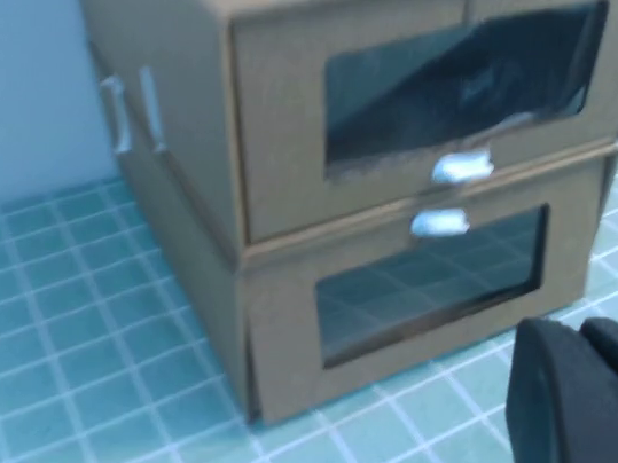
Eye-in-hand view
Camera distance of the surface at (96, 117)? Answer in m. 0.709 meters
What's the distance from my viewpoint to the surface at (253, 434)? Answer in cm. 48.5 centimeters
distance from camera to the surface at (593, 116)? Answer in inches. 18.1 inches
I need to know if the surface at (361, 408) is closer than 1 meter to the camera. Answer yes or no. yes
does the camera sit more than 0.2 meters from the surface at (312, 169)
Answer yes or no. yes
